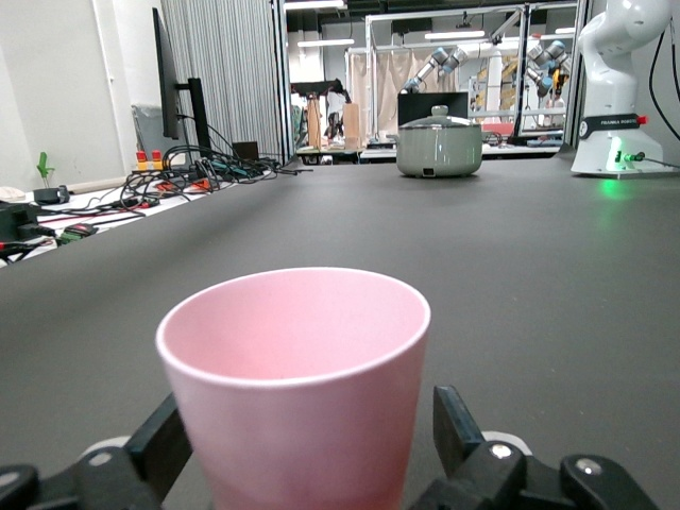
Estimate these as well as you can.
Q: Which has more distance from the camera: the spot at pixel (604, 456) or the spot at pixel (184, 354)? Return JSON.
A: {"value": "spot at pixel (604, 456)"}
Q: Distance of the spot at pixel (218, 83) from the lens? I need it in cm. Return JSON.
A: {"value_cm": 279.1}
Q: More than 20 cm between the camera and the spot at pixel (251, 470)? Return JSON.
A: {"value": false}
